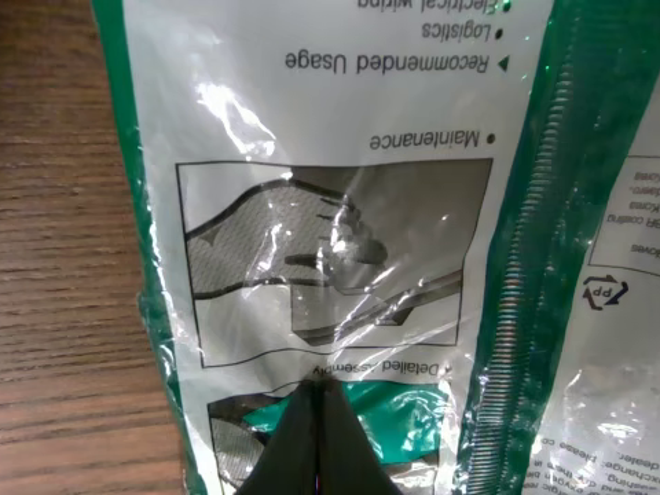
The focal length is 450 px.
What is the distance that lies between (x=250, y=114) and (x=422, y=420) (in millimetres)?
75

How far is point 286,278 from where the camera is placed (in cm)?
8.3

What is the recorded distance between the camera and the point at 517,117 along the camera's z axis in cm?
7.8

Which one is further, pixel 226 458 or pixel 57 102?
pixel 226 458

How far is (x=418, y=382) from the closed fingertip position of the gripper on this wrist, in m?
0.02

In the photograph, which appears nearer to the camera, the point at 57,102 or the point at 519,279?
the point at 57,102

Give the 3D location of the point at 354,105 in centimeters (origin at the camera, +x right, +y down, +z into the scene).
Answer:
(0.4, -2.3, 7.2)

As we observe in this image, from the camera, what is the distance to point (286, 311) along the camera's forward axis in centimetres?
8.5

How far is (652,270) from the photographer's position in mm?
89

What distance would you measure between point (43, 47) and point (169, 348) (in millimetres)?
55

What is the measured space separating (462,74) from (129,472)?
0.10 metres

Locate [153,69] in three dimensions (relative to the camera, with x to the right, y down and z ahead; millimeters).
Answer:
(-27, -27, 67)

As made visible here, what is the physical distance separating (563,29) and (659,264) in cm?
5.0

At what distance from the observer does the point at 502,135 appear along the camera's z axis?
0.260ft

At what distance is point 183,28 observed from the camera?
6.6 cm

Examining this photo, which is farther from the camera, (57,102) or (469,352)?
(469,352)

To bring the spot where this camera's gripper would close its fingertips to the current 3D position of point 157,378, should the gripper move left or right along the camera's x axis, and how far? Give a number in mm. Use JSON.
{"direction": "left", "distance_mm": 33}

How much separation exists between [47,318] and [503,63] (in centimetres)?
9.3

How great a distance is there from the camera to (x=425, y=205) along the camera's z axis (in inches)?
3.28

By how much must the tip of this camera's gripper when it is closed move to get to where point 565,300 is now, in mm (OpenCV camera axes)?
(53, -23, 0)

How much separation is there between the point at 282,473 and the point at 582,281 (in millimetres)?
71

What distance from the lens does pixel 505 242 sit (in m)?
0.09

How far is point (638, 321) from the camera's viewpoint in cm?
9.3

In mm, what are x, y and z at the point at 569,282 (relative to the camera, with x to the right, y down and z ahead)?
(50, 7, 94)
